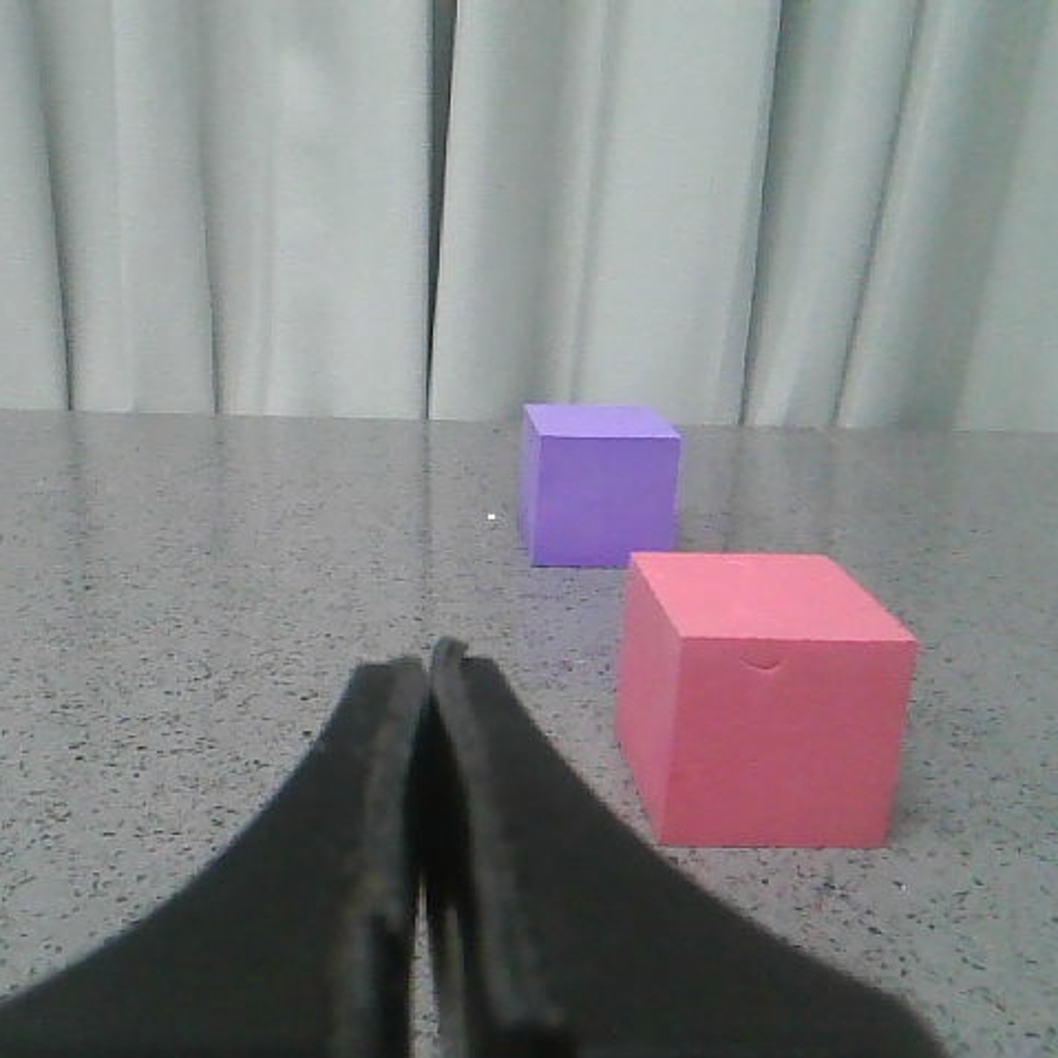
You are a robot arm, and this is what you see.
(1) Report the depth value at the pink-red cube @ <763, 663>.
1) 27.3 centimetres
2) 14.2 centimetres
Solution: 1
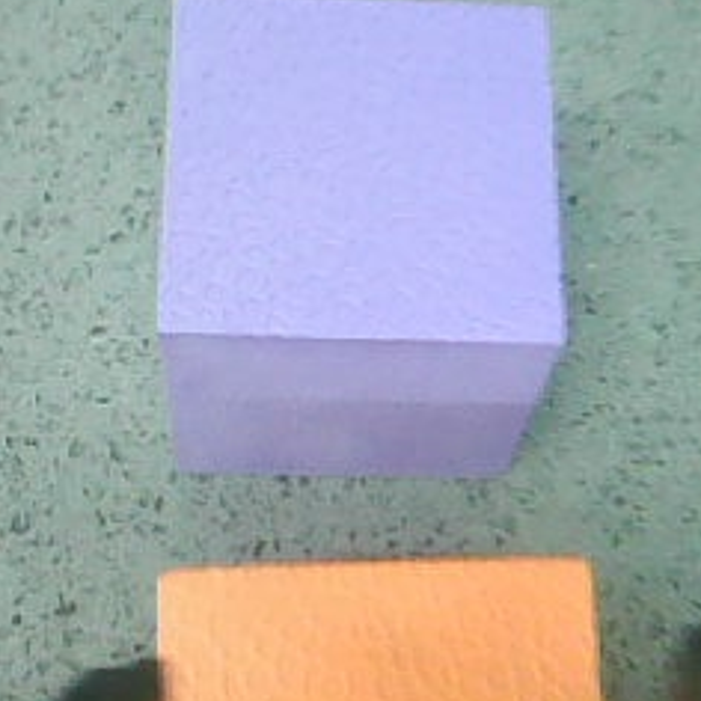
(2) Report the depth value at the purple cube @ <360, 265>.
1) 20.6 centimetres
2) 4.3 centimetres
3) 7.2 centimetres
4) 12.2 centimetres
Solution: 1
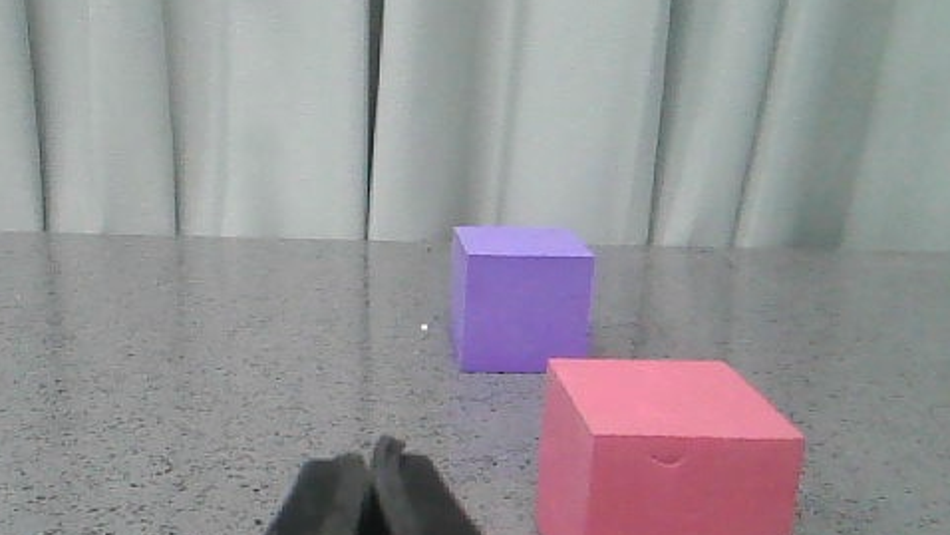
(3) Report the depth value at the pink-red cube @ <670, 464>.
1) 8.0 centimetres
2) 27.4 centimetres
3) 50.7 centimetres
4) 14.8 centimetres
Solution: 2
